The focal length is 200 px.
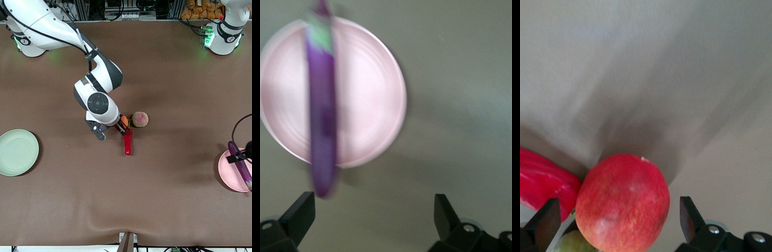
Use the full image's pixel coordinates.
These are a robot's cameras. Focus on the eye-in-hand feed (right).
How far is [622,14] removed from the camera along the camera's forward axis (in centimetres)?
15.9

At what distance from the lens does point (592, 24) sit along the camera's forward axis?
0.519 ft

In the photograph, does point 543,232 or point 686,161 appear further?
point 686,161

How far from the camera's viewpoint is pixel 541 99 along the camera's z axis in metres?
0.17

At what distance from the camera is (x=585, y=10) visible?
15.5 centimetres

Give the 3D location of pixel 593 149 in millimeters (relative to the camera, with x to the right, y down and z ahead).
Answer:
(-50, 23, 190)

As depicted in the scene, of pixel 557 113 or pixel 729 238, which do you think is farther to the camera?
pixel 557 113

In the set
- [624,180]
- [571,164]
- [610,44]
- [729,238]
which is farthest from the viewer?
[571,164]

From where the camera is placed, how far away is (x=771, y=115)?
0.20 metres

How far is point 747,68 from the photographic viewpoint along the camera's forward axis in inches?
7.25

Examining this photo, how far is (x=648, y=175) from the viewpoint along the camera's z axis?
0.15 metres

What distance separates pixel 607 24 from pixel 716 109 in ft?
0.40

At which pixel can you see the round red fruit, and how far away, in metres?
[622, 202], 0.132 metres

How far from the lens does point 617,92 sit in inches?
6.97

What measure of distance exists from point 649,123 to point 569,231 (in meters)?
0.14

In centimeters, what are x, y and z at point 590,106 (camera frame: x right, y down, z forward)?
(-4.9, -1.7, 17.8)

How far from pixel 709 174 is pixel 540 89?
18.1 cm

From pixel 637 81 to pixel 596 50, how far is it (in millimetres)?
42
